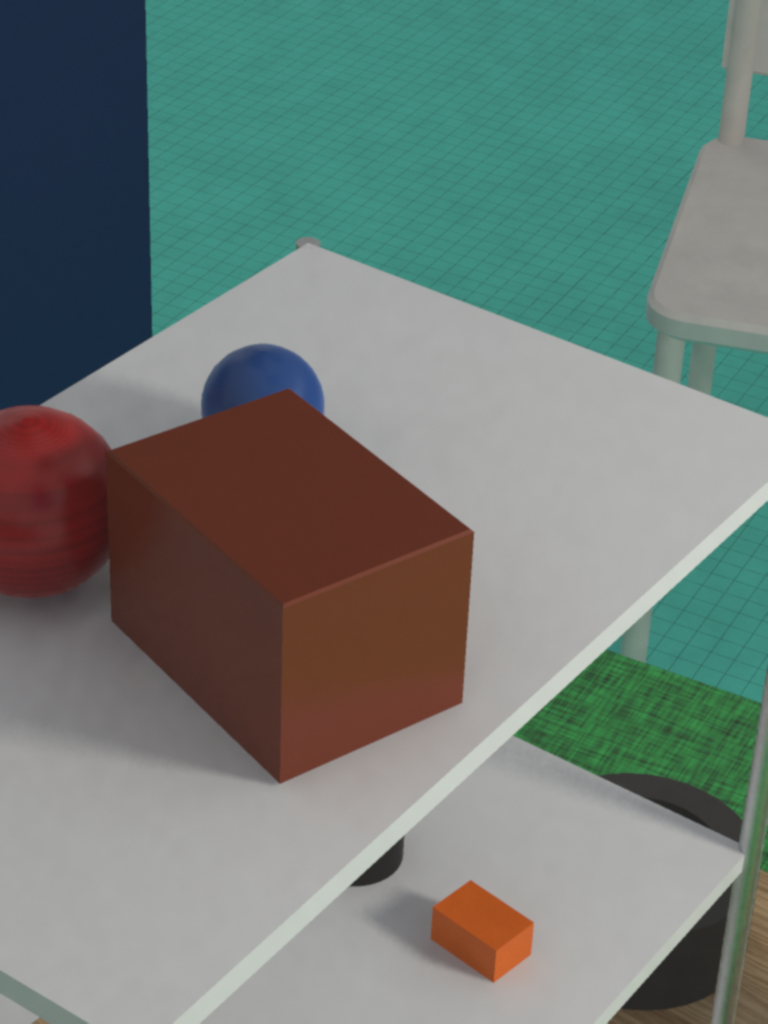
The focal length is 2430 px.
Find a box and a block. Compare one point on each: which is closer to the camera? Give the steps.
Box: at (288, 580), depth ≈ 63.3 cm
Block: at (482, 931), depth ≈ 85.4 cm
Depths: 63.3 < 85.4
Closer: box
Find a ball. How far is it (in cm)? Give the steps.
Pixel: (50, 502)
Opposite edges: (55, 594), (56, 409)
Span in the image = √((56 − 55)² + (594 − 409)²) = 185 px
Actual span ≈ 5.4 cm
Distance = focal length × actual span / span in the image = 2430 × 5.4 / 185 = 70.9 cm
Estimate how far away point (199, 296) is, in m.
3.253
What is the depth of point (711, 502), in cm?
77.9
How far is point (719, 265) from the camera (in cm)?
241.2
